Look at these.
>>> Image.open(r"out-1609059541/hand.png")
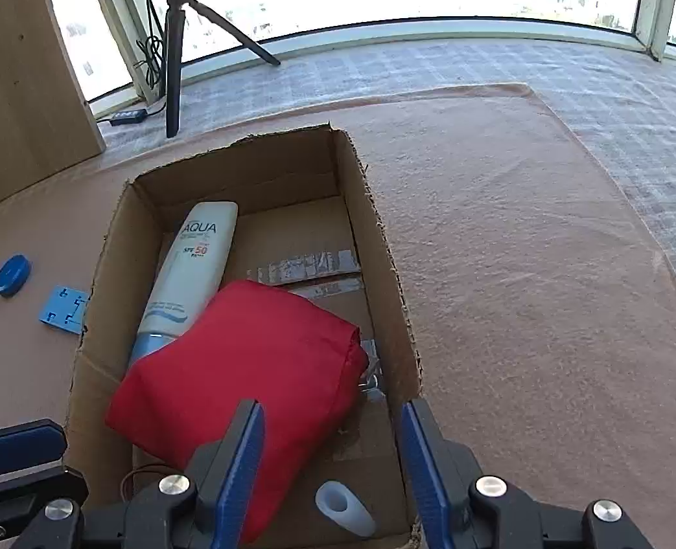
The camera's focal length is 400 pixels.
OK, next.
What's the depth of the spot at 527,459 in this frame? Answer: 17.9 centimeters
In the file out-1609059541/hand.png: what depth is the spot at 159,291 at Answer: 23.4 centimeters
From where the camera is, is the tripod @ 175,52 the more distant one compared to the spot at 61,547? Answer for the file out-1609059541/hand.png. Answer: yes
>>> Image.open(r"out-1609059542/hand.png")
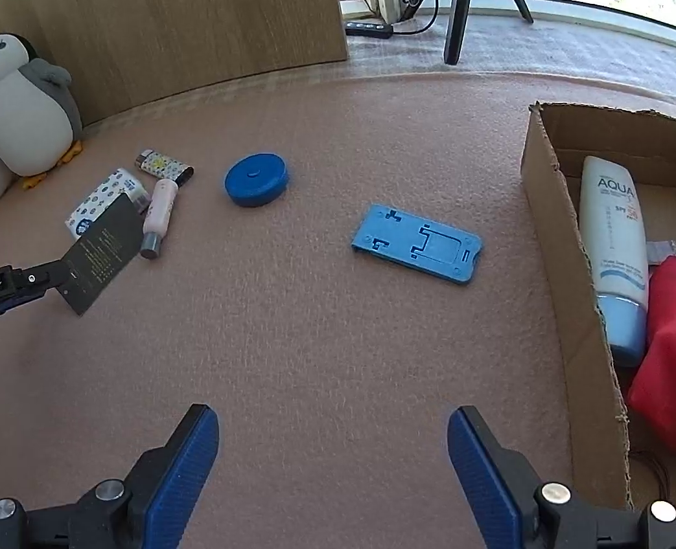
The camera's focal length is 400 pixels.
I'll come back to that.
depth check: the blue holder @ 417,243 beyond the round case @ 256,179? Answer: no
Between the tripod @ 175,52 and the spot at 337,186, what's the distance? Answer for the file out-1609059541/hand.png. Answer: 28.0 centimeters
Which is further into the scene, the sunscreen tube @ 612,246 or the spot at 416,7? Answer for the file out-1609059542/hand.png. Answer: the spot at 416,7
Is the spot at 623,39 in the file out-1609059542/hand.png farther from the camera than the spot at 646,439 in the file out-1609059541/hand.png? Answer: yes
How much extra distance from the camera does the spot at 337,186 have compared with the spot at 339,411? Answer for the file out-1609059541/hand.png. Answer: 12.9 centimeters
